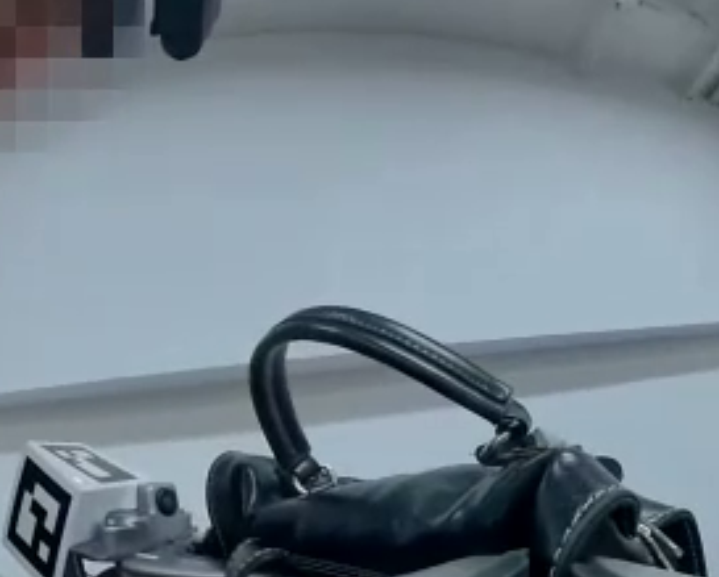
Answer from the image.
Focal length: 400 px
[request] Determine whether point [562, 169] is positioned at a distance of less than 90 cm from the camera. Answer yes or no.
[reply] no
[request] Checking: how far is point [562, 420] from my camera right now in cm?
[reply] 113
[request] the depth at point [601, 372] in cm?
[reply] 119
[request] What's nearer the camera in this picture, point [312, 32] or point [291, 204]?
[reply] point [291, 204]
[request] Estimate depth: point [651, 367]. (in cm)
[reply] 117
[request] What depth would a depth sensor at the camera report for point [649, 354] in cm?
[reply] 119
